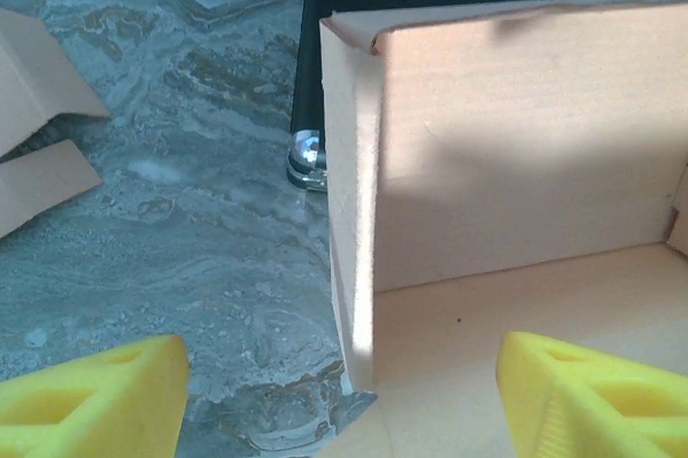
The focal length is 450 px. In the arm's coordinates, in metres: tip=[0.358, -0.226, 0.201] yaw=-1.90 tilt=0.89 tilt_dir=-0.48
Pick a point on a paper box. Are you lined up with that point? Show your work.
Paper box: pixel (21, 83)
Spot straight below the gripper: (282, 381)
Offset right in the picture ≈ -0.165 m
Offset up in the picture ≈ 0.158 m
Picture right, in the arm's axes = (cos(yaw), sin(yaw)) = (cos(-1.90), sin(-1.90)) = (-0.323, -0.946)
Picture up, in the arm's axes = (-sin(yaw), cos(yaw)) = (0.946, -0.323)
Move = offset right × picture right + offset up × picture up = -0.165 × (-0.323, -0.946) + 0.158 × (0.946, -0.323) = (0.203, 0.105) m
Goal = tip + move = (0.358, -0.226) + (0.203, 0.105) = (0.561, -0.121) m
Distance to move = √(0.203² + 0.105²) = 0.229 m
Lined up (within 0.02 m)? 0.229 ≥ 0.02, so no
